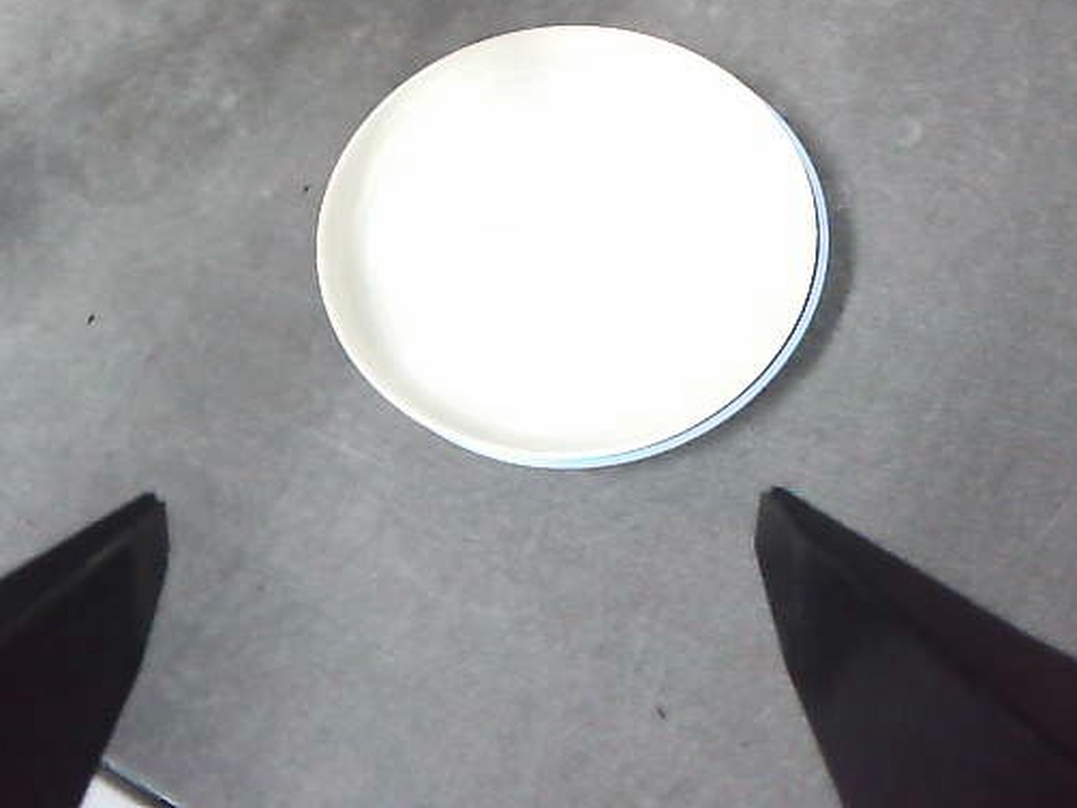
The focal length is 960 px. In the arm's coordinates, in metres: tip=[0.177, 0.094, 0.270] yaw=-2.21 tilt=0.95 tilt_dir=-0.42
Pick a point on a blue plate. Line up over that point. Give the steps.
Blue plate: at (808, 281)
Spot straight below the gripper: (667, 751)
Offset right in the image ≈ 0.071 m
Offset up in the image ≈ 0.159 m
Image right, in the arm's axes = (cos(yaw), sin(yaw)) = (cos(-2.21), sin(-2.21)) = (-0.597, -0.803)
Image up, in the arm's axes = (-sin(yaw), cos(yaw)) = (0.803, -0.597)
Move = offset right × image right + offset up × image up = 0.071 × (-0.597, -0.803) + 0.159 × (0.803, -0.597) = (0.085, -0.152) m
New position = tip + move = (0.177, 0.094) + (0.085, -0.152) = (0.262, -0.058) m
Length of the move = √(0.085² + (-0.152)²) = 0.174 m
Lined up to begin with (within 0.02 m)? 0.174 ≥ 0.02, so no
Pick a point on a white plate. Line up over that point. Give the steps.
White plate: at (568, 243)
Spot straight below the gripper: (667, 751)
Offset right in the image ≈ -0.021 m
Offset up in the image ≈ 0.200 m
Image right, in the arm's axes = (cos(yaw), sin(yaw)) = (cos(-2.21), sin(-2.21)) = (-0.597, -0.803)
Image up, in the arm's axes = (-sin(yaw), cos(yaw)) = (0.803, -0.597)
Move = offset right × image right + offset up × image up = -0.021 × (-0.597, -0.803) + 0.200 × (0.803, -0.597) = (0.173, -0.103) m
New position = tip + move = (0.177, 0.094) + (0.173, -0.103) = (0.350, -0.009) m
Length of the move = √(0.173² + (-0.103)²) = 0.201 m
Lined up to begin with (within 0.02 m)? 0.201 ≥ 0.02, so no
